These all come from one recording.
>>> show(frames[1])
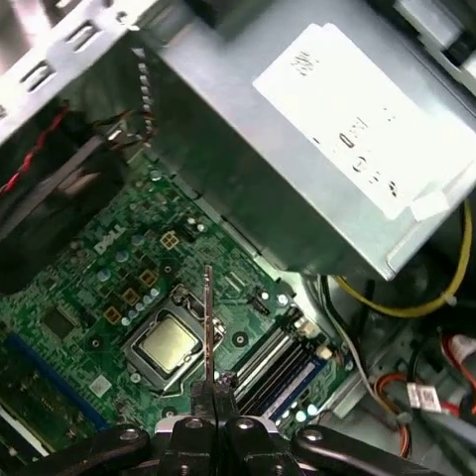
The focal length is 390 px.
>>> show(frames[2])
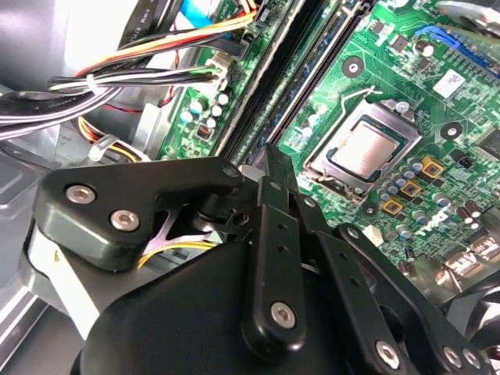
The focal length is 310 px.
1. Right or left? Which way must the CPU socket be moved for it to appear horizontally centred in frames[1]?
right
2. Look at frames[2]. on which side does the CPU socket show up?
right
